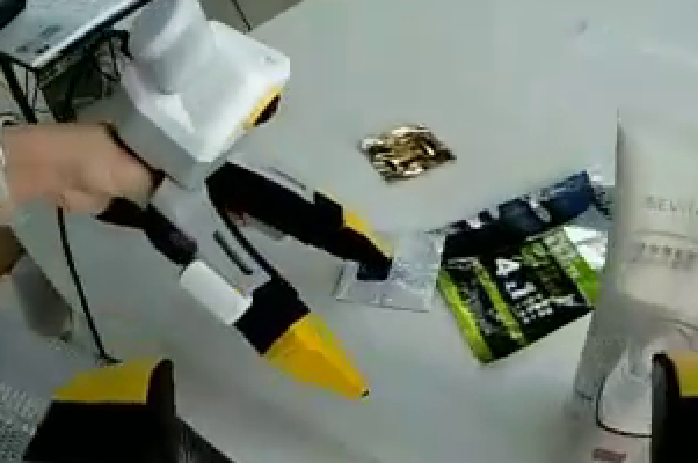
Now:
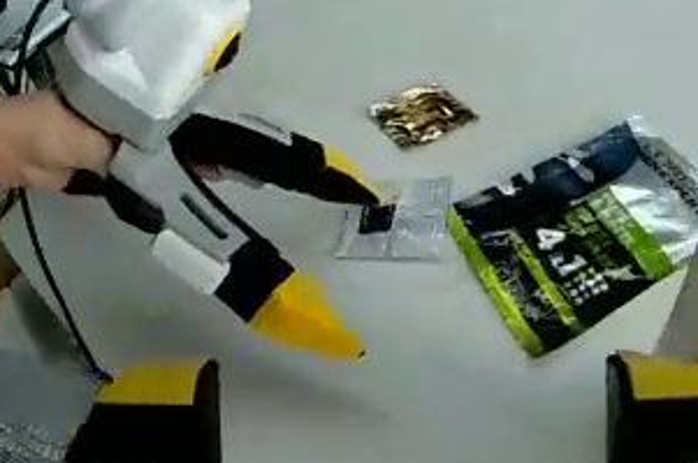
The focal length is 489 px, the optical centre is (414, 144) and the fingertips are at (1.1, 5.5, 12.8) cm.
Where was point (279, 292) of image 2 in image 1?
[294, 329]
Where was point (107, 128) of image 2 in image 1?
[152, 164]
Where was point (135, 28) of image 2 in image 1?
[190, 80]
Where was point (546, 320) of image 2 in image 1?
[497, 335]
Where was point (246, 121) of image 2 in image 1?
[274, 175]
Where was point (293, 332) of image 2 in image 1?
[305, 367]
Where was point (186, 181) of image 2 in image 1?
[218, 221]
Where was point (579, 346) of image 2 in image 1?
[523, 358]
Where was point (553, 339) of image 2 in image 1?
[501, 349]
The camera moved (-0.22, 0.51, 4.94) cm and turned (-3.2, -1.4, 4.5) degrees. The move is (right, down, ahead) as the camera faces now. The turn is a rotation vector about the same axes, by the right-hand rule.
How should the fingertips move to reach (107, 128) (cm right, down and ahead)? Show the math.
Match in image 1: (152, 164)
Lens distortion: too large to triangulate
Depth by eye ≈ 17.4 cm
Right of the camera ≈ -12.7 cm
Down from the camera ≈ -0.7 cm
Offset = (right, down, depth) − fingertips = (-12.7, -0.7, 17.4) − (1.1, 5.5, 12.8) = (-13.8, -6.2, 4.6) cm
Between the fingers? no
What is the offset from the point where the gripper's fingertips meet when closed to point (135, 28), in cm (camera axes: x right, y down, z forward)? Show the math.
Match in image 1: (190, 80)
Lens distortion: too large to triangulate
Depth by eye ≈ 15.9 cm
Right of the camera ≈ -10.5 cm
Down from the camera ≈ -4.4 cm
Offset = (right, down, depth) − fingertips = (-10.5, -4.4, 15.9) − (1.1, 5.5, 12.8) = (-11.6, -9.9, 3.1) cm
Between the fingers? no
